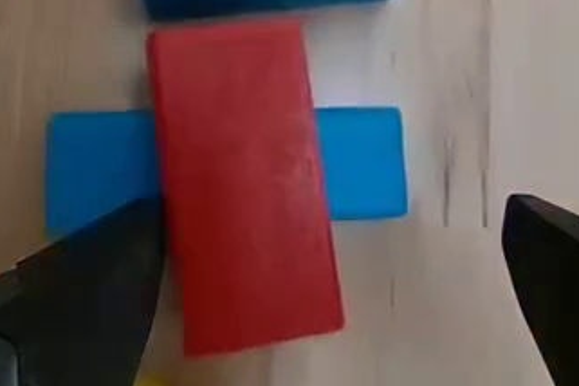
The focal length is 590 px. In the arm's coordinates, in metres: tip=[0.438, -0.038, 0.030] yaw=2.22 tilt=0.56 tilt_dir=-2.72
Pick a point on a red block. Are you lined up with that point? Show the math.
Red block: pixel (240, 184)
Spot straight below the gripper: (335, 221)
Error right in the image ≈ -0.017 m
Error up in the image ≈ 0.007 m
Image right, in the arm's axes = (cos(yaw), sin(yaw)) = (cos(2.22), sin(2.22)) = (-0.605, 0.797)
Image up, in the arm's axes = (-sin(yaw), cos(yaw)) = (-0.797, -0.605)
Move = error right × image right + error up × image up = -0.017 × (-0.605, 0.797) + 0.007 × (-0.797, -0.605) = (0.005, -0.018) m
Target = tip + move = (0.438, -0.038) + (0.005, -0.018) = (0.443, -0.056) m
Length of the move = √(0.005² + (-0.018)²) = 0.019 m
Lined up (within 0.02 m)? 0.019 < 0.02, so yes
